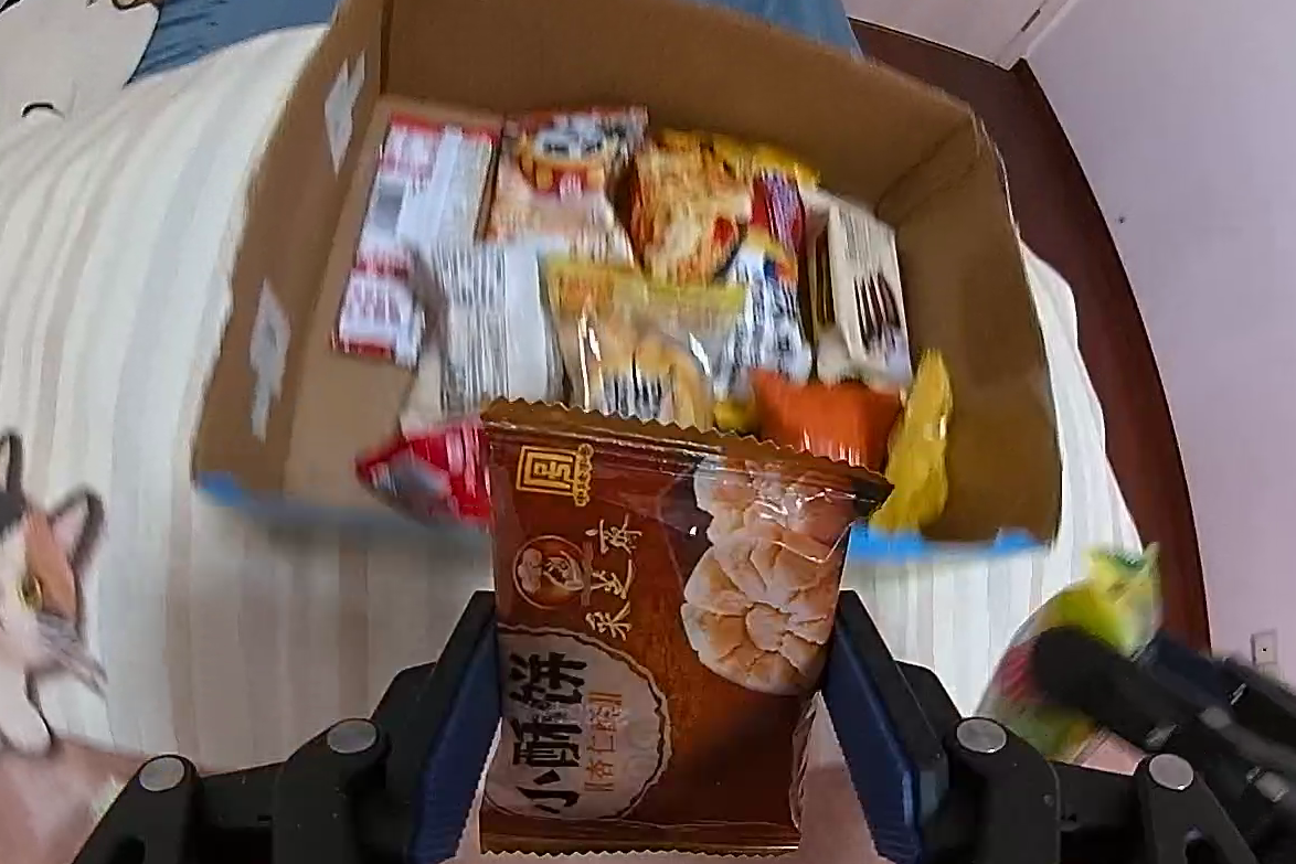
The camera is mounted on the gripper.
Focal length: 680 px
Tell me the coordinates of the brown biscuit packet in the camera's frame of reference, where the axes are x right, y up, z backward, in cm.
(0.0, -3.7, -10.5)
